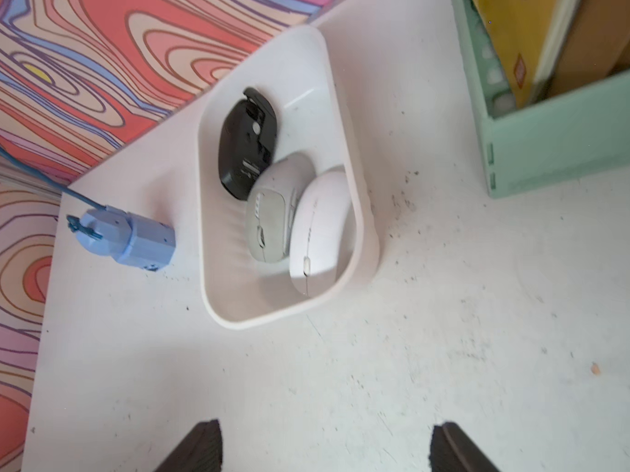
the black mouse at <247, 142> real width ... 5.6 centimeters
